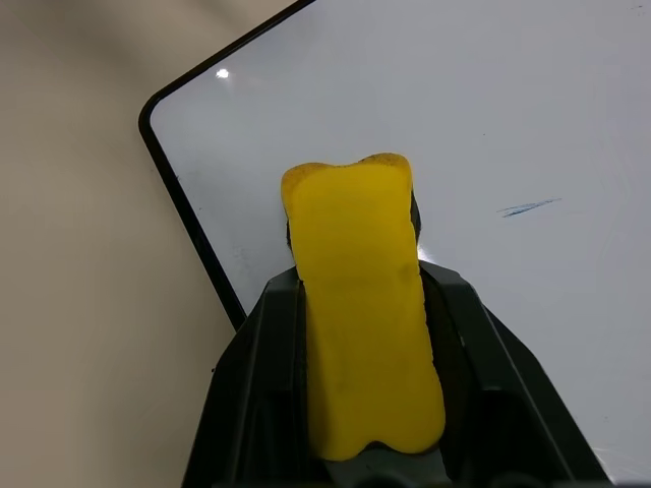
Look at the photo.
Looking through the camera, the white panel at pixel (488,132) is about 12 centimeters away.
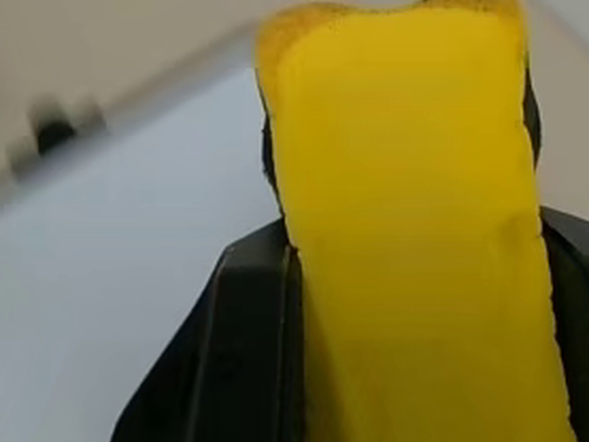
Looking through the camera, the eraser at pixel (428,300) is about 8 centimeters away.
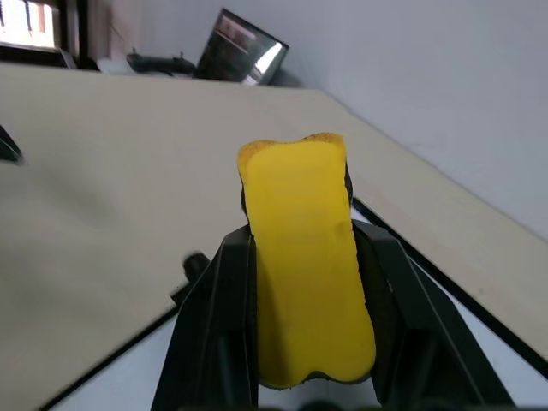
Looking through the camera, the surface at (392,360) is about 6 centimeters away.
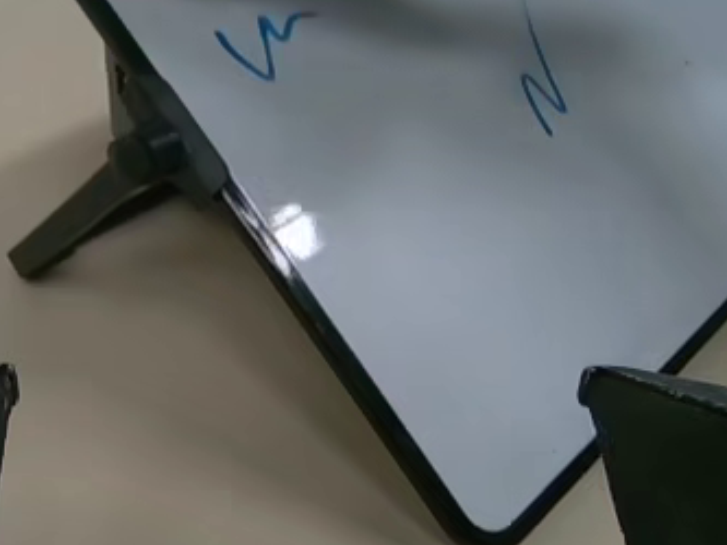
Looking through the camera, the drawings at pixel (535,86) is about 26 centimeters away.
